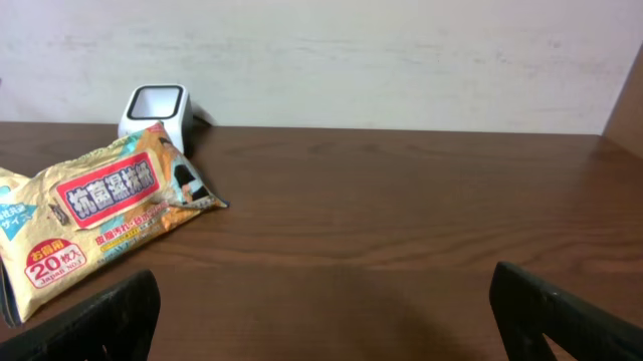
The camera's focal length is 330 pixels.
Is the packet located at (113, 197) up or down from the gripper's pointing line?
down
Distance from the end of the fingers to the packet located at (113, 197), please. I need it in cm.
approximately 29.7 cm
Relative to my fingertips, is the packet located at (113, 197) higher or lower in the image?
higher
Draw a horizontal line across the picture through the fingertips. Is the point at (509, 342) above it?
no
